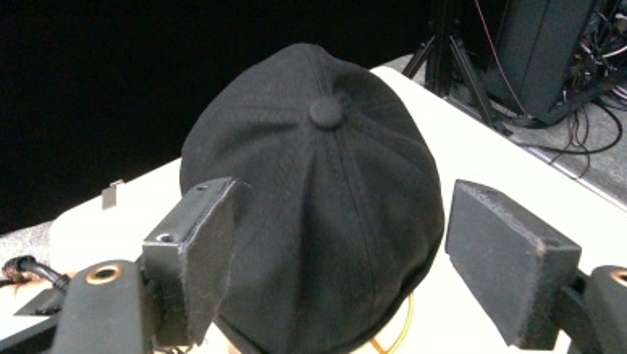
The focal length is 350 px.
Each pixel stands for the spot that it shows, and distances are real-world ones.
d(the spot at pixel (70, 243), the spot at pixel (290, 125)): 46.3 centimetres
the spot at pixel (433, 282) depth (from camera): 36.0 centimetres
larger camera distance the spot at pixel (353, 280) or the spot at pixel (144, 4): The spot at pixel (144, 4)
